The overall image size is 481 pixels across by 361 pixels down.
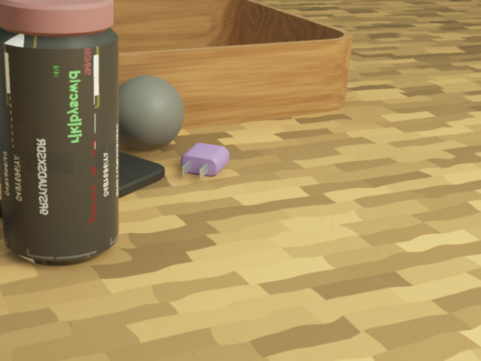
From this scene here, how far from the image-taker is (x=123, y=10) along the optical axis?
86.6cm

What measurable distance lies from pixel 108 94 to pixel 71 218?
6.8cm

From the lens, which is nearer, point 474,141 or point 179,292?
point 179,292

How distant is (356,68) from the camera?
0.895 m

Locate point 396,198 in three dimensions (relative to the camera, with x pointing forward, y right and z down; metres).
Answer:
(0.541, 0.107, 0.013)

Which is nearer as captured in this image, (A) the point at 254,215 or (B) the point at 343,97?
(A) the point at 254,215

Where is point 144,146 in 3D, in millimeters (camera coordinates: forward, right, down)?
(583, -71, -25)

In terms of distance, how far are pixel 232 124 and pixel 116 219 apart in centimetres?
25.4

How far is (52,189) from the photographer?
1.322 ft

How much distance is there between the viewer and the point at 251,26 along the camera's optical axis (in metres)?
0.885

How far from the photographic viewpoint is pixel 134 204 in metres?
0.507

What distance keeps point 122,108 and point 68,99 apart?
0.603 ft

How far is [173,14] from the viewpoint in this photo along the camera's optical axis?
897mm

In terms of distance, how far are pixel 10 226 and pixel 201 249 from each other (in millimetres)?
106

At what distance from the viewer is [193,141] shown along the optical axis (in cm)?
62.9

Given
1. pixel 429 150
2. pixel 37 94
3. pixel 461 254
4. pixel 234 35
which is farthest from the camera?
pixel 234 35

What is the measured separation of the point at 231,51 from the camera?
25.65 inches
